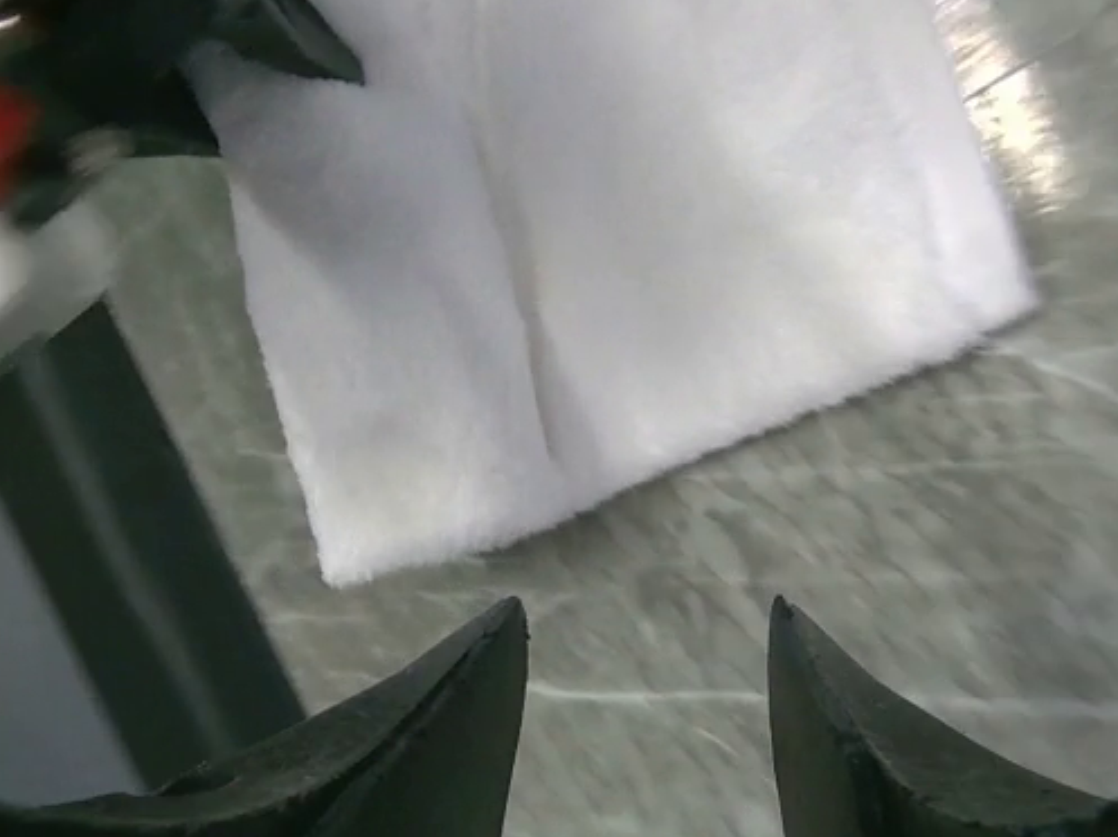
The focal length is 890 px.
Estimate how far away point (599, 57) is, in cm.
28.2
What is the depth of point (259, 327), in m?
0.27
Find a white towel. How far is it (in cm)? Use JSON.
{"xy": [615, 226], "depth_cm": 29.1}
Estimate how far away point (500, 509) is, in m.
0.27
